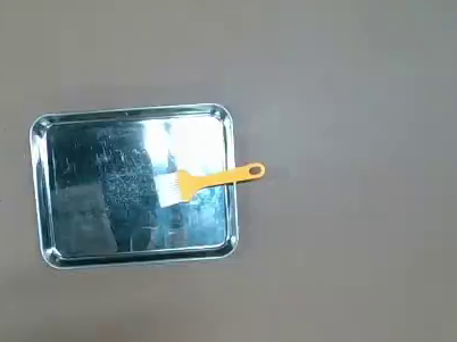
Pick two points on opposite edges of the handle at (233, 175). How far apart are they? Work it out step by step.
Physical size: about 8.5 cm
Edges: (200, 182), (264, 169)
Size in the image = sqrt((264 - 200)^2 + (182 - 169)^2) = 65 px
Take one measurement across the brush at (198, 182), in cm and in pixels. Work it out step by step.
Physical size: about 14.7 cm
Edges: (156, 192), (264, 168)
Size in the image = sqrt((264 - 156)^2 + (192 - 168)^2) = 111 px
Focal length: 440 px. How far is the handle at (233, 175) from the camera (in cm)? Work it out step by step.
Depth = focal length * physical size / size in the image = 440 * 8.5 / 65 = 57.5 cm
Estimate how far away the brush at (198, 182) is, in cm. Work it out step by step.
Depth = focal length * physical size / size in the image = 440 * 14.7 / 111 = 58.3 cm
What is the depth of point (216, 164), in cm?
59.6
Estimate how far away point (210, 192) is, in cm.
60.0
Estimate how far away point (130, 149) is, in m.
0.59
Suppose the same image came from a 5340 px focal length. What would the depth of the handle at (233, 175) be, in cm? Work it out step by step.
Depth = focal length * physical size / size in the image = 5340 * 8.5 / 65 = 698.3 cm
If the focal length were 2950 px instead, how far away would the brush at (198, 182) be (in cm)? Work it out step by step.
Depth = focal length * physical size / size in the image = 2950 * 14.7 / 111 = 390.7 cm
